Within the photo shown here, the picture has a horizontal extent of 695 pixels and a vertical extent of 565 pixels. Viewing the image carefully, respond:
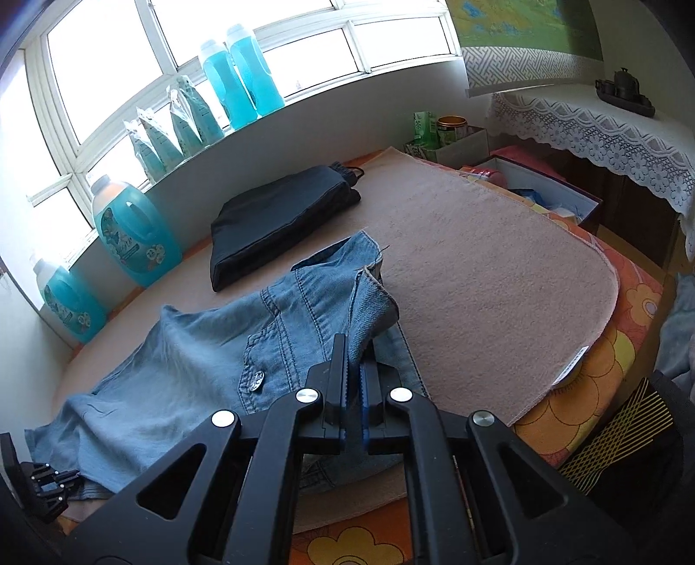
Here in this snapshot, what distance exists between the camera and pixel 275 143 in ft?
1.683

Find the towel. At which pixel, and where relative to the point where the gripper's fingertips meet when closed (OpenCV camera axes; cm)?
[491, 270], offset (13.5, -4.2, 9.9)

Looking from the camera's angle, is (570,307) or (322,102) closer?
(570,307)

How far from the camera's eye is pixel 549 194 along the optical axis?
0.419 meters

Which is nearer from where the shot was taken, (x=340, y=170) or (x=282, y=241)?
(x=282, y=241)

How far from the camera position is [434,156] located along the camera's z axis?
0.509 metres

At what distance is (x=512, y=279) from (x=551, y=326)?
0.061m

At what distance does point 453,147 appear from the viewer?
1.674ft

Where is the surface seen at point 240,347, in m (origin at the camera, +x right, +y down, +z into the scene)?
(-0.099, 0.065, 0.225)

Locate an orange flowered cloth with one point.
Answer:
(578,391)

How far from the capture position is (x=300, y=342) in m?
0.191

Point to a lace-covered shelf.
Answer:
[608,126]

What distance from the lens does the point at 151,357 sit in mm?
275

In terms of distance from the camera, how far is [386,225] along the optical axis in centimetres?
33.6

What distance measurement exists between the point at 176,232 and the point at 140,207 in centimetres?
11.5

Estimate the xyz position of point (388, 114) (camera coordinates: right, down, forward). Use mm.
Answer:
(96, -389, 559)

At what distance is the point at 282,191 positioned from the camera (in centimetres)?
46.3

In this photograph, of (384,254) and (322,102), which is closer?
(384,254)

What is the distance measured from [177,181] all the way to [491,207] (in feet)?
1.941

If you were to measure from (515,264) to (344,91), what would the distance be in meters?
0.517
